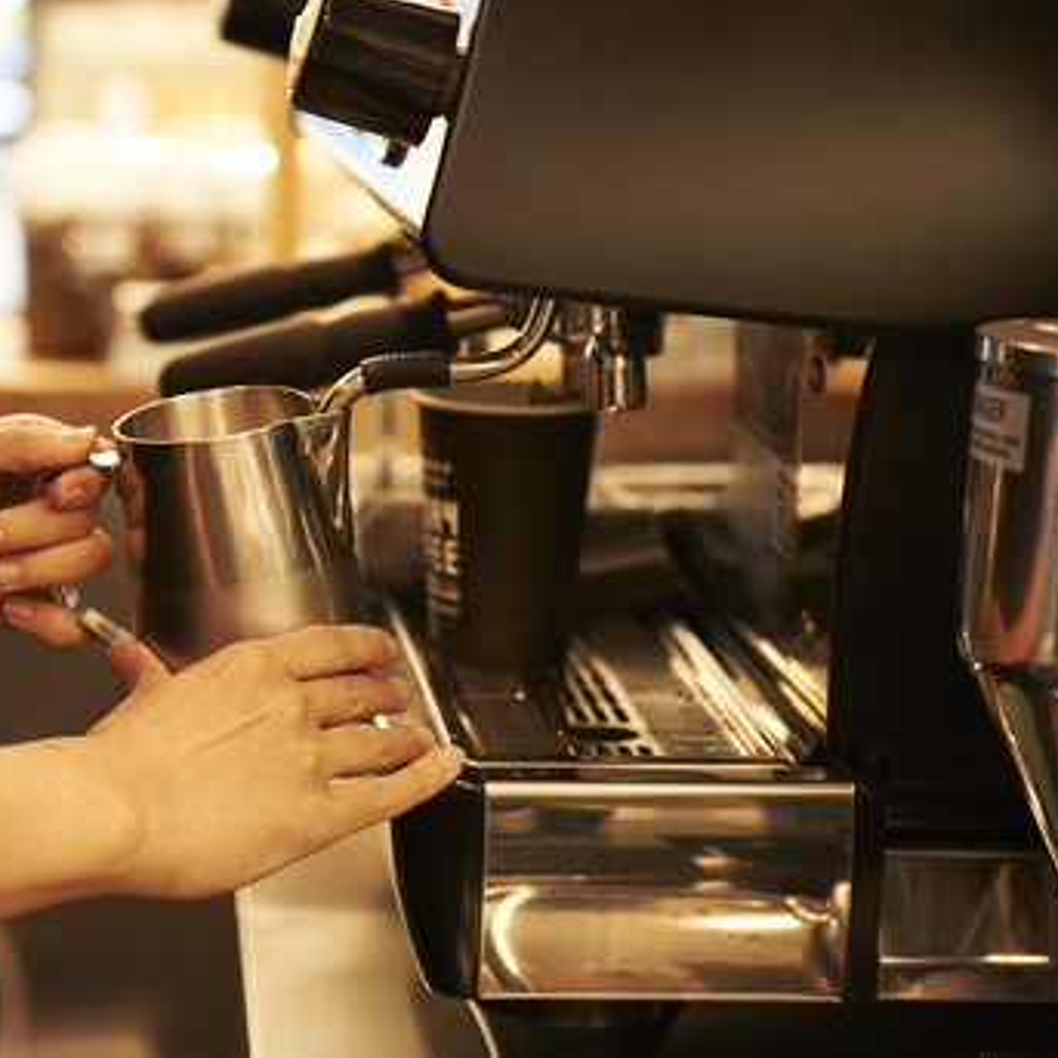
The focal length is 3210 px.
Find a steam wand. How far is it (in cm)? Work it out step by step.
Position in the image: (445, 362)
Opposite edges: (325, 399), (550, 331)
Span in the image = √((550 − 325)² + (399 − 331)²) = 235 px
True span ≈ 10.1 cm
Depth = focal length × true span / span in the image = 3210 × 10.1 / 235 = 138.0 cm
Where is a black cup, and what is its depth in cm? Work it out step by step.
Position in the image: (504, 519)
Opposite edges: (501, 667), (504, 384)
Span in the image = √((504 − 501)² + (667 − 384)²) = 283 px
True span ≈ 13.5 cm
Depth = focal length × true span / span in the image = 3210 × 13.5 / 283 = 153.1 cm
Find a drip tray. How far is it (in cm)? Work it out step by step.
Position in the image: (621, 701)
Opposite edges: (436, 698), (822, 726)
Span in the image = √((822 − 436)² + (726 − 698)²) = 387 px
True span ≈ 17.9 cm
Depth = focal length × true span / span in the image = 3210 × 17.9 / 387 = 148.5 cm
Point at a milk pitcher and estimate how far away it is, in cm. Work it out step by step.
Position in the image: (232, 519)
Opposite edges: (183, 664), (276, 387)
Span in the image = √((276 − 183)² + (664 − 387)²) = 292 px
True span ≈ 12.1 cm
Depth = focal length × true span / span in the image = 3210 × 12.1 / 292 = 133.0 cm
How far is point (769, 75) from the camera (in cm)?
129.6
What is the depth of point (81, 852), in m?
1.190
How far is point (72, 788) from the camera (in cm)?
120.1
